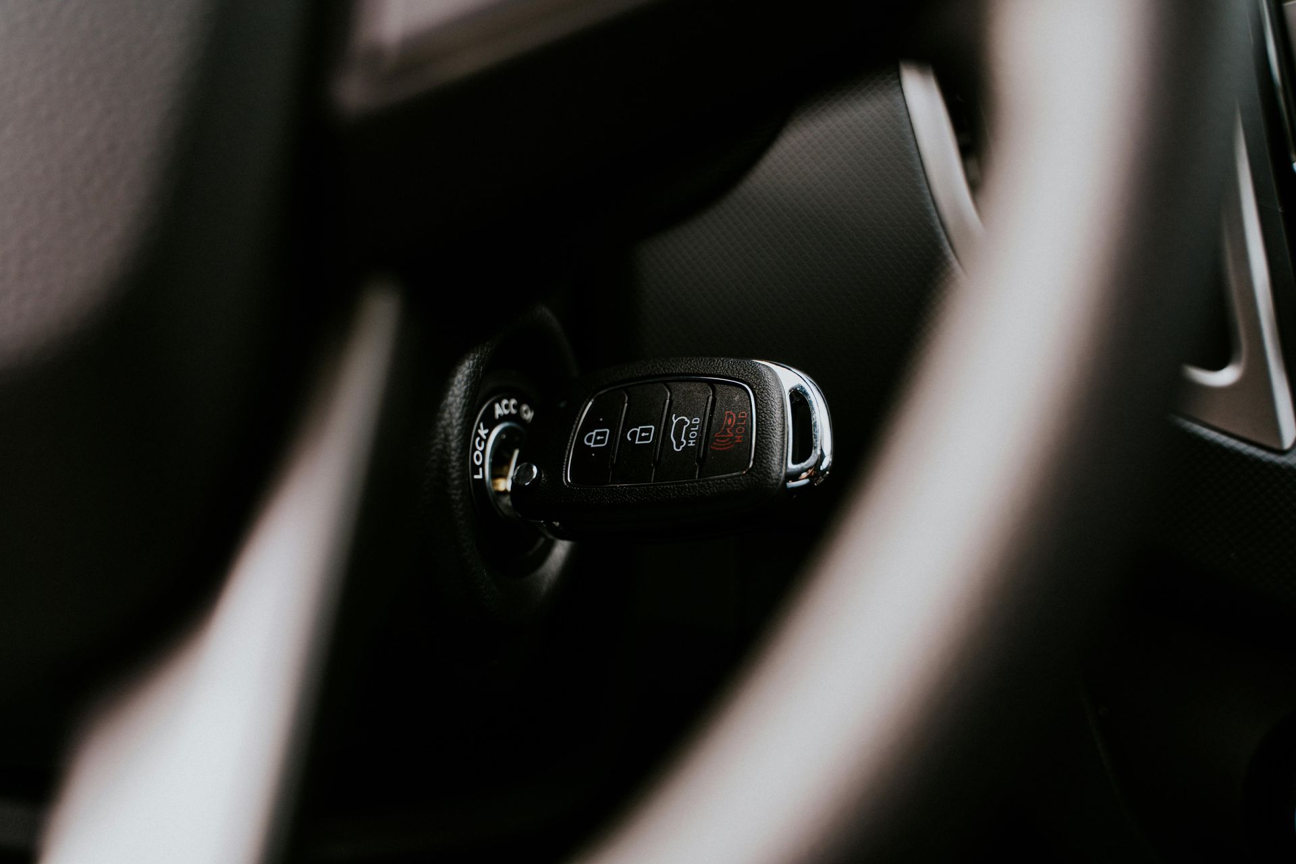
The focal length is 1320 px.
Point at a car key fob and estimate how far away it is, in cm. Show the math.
Pixel: (674, 448)
Opposite edges: (514, 480), (827, 417)
Size in the image = √((827 − 514)² + (480 − 417)²) = 319 px
Actual size ≈ 7.5 cm
Distance from the camera = focal length × actual size ÷ size in the image = 1320 × 7.5 ÷ 319 = 31.0 cm
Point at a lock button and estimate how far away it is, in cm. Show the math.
Pixel: (598, 439)
Opposite edges: (582, 484), (613, 390)
Size in the image = √((613 − 582)² + (484 − 390)²) = 99 px
Actual size ≈ 2.4 cm
Distance from the camera = focal length × actual size ÷ size in the image = 1320 × 2.4 ÷ 99 = 32.0 cm
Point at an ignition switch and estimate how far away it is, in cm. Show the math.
Pixel: (499, 448)
Opposite edges: (486, 509), (512, 387)
Size in the image = √((512 − 486)² + (509 − 387)²) = 125 px
Actual size ≈ 3.2 cm
Distance from the camera = focal length × actual size ÷ size in the image = 1320 × 3.2 ÷ 125 = 33.8 cm
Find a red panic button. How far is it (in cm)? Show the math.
Pixel: (729, 433)
Opposite edges: (721, 476), (735, 385)
Size in the image = √((735 − 721)² + (476 − 385)²) = 92 px
Actual size ≈ 2.1 cm
Distance from the camera = focal length × actual size ÷ size in the image = 1320 × 2.1 ÷ 92 = 30.1 cm
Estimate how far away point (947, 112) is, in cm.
44.6
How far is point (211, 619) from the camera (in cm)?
26.6
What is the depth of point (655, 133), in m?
0.28
